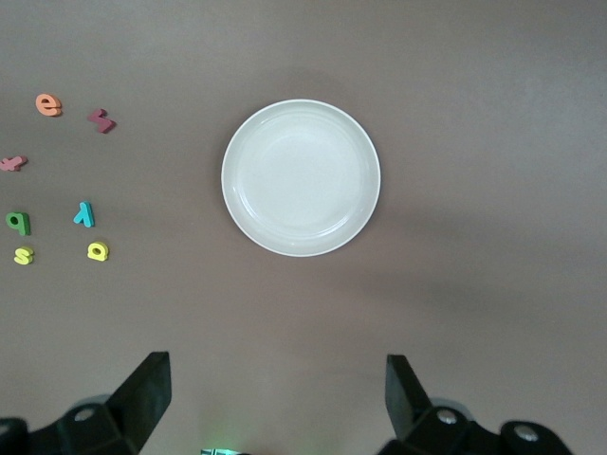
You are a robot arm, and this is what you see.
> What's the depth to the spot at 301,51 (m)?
0.436
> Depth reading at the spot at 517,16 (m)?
0.422
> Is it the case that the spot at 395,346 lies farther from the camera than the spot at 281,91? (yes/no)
yes
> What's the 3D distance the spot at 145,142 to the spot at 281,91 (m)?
0.187
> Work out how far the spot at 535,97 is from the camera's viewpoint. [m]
0.448
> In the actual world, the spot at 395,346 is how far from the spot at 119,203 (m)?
0.449
